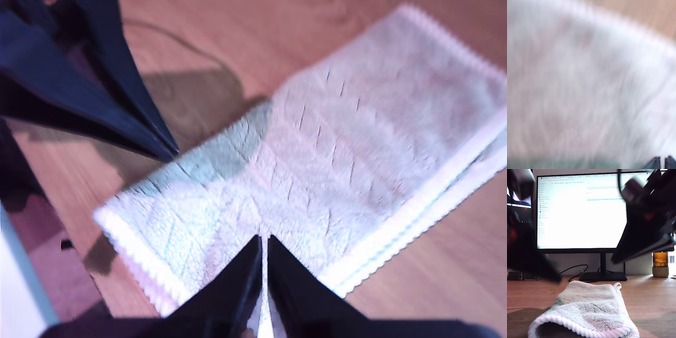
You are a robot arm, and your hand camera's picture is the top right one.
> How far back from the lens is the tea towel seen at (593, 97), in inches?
8.4 inches from the camera.
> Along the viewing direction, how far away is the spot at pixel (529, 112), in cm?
About 21.1 centimetres from the camera.
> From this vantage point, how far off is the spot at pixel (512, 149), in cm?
Roughly 20.0 centimetres.
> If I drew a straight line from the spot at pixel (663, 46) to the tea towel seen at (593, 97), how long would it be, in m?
I get 0.062 metres.
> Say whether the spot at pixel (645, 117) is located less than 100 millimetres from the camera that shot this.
no
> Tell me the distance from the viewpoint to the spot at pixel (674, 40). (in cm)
23.5 centimetres or so.
